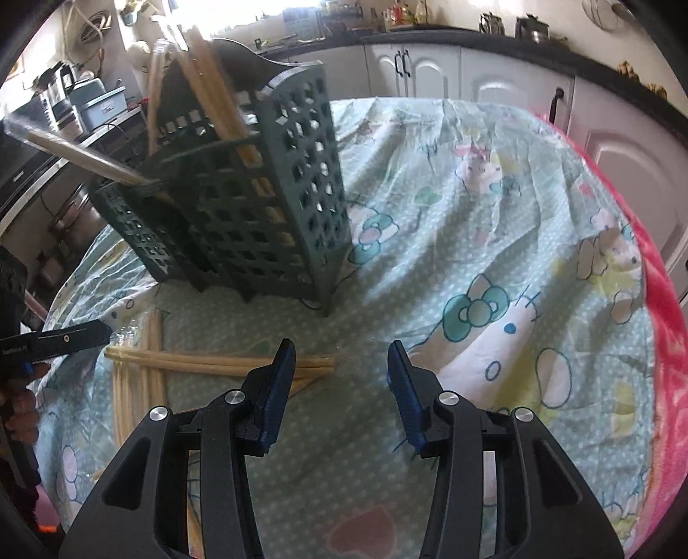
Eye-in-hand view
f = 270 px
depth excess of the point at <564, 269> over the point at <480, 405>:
25 millimetres
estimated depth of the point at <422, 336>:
131 millimetres
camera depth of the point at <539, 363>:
106 millimetres
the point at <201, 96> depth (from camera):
104 millimetres
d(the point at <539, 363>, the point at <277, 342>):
146 millimetres
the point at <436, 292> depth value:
146 millimetres
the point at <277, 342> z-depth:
145 millimetres
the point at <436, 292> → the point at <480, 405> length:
69 millimetres
